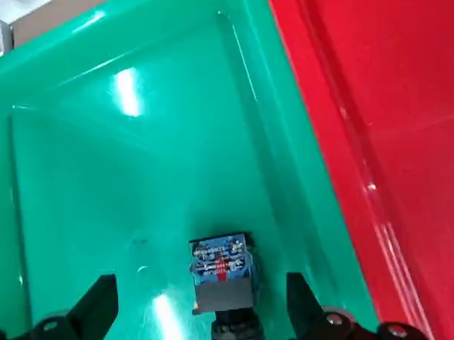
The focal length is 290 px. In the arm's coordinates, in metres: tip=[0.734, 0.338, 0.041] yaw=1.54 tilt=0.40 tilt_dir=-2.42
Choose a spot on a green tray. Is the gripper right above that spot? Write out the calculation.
Green tray: at (69, 180)
Where the gripper would land: (207, 274)
Offset right in the picture ≈ -0.125 m
Offset up in the picture ≈ 0.062 m
Picture right, in the arm's axes = (cos(yaw), sin(yaw)) = (cos(1.54), sin(1.54)) = (0.031, 1.000)
Picture up, in the arm's axes = (-sin(yaw), cos(yaw)) = (-1.000, 0.031)
Move = offset right × picture right + offset up × picture up = -0.125 × (0.031, 1.000) + 0.062 × (-1.000, 0.031) = (-0.066, -0.123) m
Target = tip + move = (0.734, 0.338) + (-0.066, -0.123) = (0.668, 0.215) m
Distance to move = √((-0.066)² + (-0.123)²) = 0.140 m
Lined up (within 0.02 m)? 0.140 ≥ 0.02, so no
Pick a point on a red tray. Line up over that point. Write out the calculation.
Red tray: at (383, 107)
Where the gripper would land: (207, 274)
Offset right in the picture ≈ 0.103 m
Offset up in the picture ≈ 0.096 m
Picture right, in the arm's axes = (cos(yaw), sin(yaw)) = (cos(1.54), sin(1.54)) = (0.031, 1.000)
Picture up, in the arm's axes = (-sin(yaw), cos(yaw)) = (-1.000, 0.031)
Move = offset right × picture right + offset up × picture up = 0.103 × (0.031, 1.000) + 0.096 × (-1.000, 0.031) = (-0.093, 0.106) m
Target = tip + move = (0.734, 0.338) + (-0.093, 0.106) = (0.641, 0.444) m
Distance to move = √((-0.093)² + 0.106²) = 0.141 m
Lined up to begin with (within 0.02 m)? 0.141 ≥ 0.02, so no
